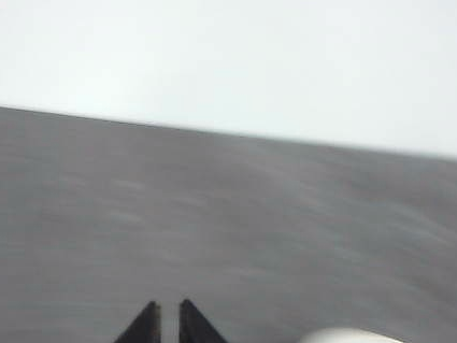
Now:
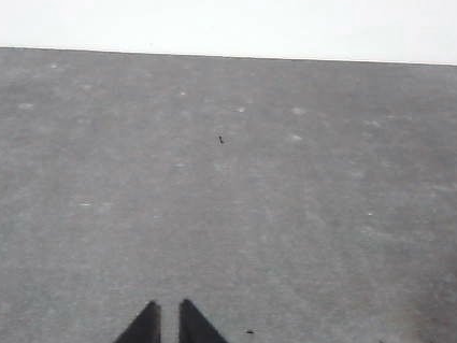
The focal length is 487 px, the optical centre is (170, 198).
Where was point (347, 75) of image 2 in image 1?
[180, 147]
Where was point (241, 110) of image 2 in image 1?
[80, 183]
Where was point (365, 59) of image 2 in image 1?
[196, 130]
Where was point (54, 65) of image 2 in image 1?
out of view
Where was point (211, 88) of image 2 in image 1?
[53, 156]
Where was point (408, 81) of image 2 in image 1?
[229, 156]
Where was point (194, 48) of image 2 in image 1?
[39, 107]
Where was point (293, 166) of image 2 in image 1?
[121, 250]
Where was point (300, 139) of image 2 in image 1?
[131, 218]
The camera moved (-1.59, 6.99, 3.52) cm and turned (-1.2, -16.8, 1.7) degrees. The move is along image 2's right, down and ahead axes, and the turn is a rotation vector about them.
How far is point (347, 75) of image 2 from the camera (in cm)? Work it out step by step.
Same point in image 1: (180, 147)
Lens distortion: small
With the camera's turn undone = (180, 147) rotated by (1.2, 16.8, -1.7) degrees = (326, 131)
Disparity in y = 131 - 75 = 56 px
Pixels from centre = 131 - 198 = -67 px
Depth = (focal length · move down - pixels from centre · move ahead) / disparity = (487 · 6.99 - (-67) · 3.52) / 56 = (3404.13 - (-235.84)) / 56 = 3639.97 / 56 = 65.0 cm
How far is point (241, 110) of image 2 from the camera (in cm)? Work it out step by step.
Same point in image 1: (80, 183)
Lens distortion: small
With the camera's turn undone = (80, 183) rotated by (1.2, 16.8, -1.7) degrees = (223, 173)
Disparity in y = 173 - 110 = 63 px
Pixels from centre = 173 - 198 = -25 px
Depth = (focal length · move down - pixels from centre · move ahead) / disparity = (487 · 6.99 - (-25) · 3.52) / 63 = (3404.13 - (-88)) / 63 = 3492.13 / 63 = 55.4 cm
